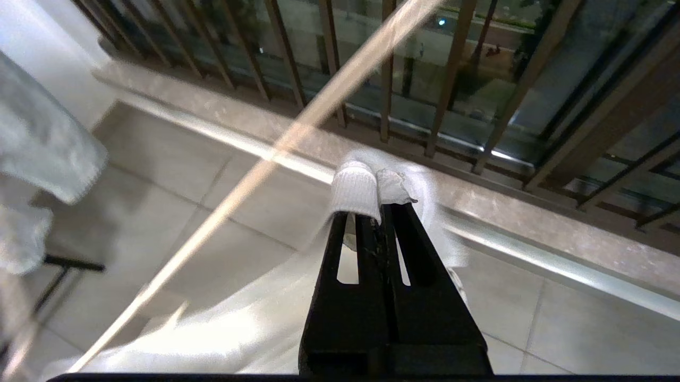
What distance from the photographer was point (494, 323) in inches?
41.01

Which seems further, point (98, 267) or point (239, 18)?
point (98, 267)

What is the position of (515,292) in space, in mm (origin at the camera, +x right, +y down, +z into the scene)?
(540, 314, 1059)

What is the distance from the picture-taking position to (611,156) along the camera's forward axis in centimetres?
67.8

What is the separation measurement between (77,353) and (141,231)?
0.457 m

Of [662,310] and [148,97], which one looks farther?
[148,97]

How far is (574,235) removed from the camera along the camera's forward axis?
854mm

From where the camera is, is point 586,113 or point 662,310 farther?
point 662,310

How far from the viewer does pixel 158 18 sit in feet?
3.466

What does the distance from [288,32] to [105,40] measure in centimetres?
91.6

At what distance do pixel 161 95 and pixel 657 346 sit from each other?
1.803 metres

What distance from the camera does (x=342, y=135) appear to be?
3.400ft

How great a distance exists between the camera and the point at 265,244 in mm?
1205

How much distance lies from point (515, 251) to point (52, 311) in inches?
63.78

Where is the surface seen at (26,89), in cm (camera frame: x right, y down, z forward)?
(-76.5, -24.8, 81.2)

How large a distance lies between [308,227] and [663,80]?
3.176 feet

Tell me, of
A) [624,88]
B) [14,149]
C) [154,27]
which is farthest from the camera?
[154,27]

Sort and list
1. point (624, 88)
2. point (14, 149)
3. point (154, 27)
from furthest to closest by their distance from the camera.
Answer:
point (154, 27) → point (14, 149) → point (624, 88)

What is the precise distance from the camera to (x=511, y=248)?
1.036 meters

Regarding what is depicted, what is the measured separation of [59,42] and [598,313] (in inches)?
77.35

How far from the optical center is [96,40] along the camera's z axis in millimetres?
1253

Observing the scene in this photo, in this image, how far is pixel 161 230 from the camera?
127.7 centimetres

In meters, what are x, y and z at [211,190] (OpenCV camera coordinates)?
(-0.504, -0.006, 1.307)
